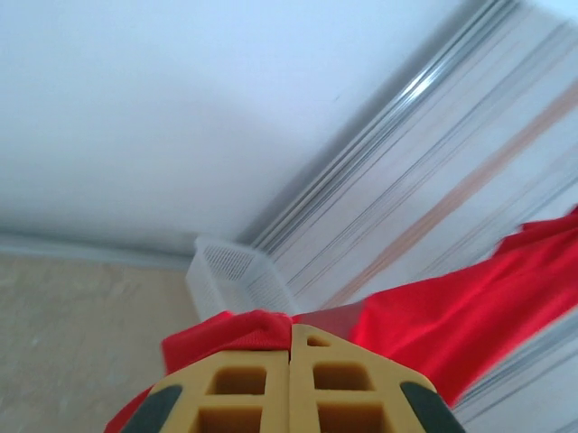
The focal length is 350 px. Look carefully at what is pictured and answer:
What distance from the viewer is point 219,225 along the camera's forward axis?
3.107 feet

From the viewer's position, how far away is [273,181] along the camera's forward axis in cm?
92.3

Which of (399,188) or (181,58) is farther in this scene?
(399,188)

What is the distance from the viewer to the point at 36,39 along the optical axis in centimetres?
46.0

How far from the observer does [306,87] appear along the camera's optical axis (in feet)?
2.457

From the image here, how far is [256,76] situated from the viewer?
66.6cm

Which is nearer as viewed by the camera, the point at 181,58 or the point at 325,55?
the point at 181,58

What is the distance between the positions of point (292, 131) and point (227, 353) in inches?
30.67

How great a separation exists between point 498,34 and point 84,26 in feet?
2.592

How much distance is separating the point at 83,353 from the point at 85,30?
46.7 cm

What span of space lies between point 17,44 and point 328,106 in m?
0.581

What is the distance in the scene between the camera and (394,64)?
82.5 cm

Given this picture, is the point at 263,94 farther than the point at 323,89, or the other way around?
the point at 323,89

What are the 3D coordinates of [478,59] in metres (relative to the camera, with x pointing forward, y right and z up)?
(0.759, 0.420, 0.336)

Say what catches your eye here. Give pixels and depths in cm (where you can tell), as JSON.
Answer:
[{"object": "basket", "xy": [231, 271], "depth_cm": 91.5}, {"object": "t-shirt", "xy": [469, 310]}]

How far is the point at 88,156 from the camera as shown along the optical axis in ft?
2.016

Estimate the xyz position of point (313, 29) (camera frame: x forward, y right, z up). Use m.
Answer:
(0.652, 0.053, 0.345)

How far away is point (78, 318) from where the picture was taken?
1.839 ft
